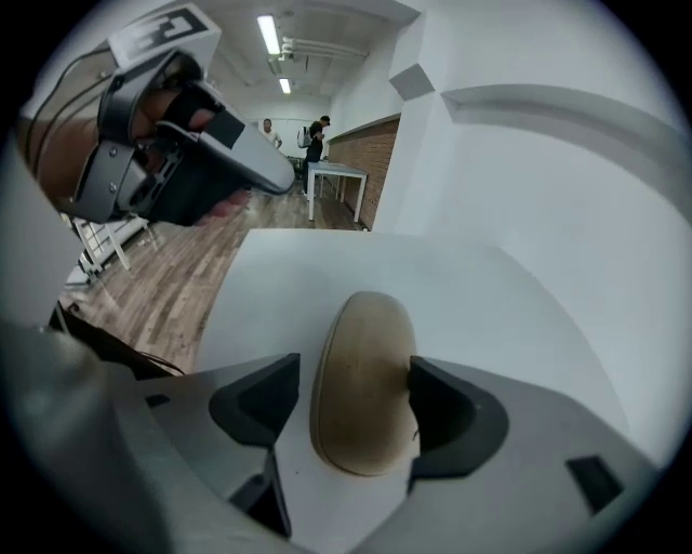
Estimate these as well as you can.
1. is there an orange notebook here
no
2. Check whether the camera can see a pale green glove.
no
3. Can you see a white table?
yes
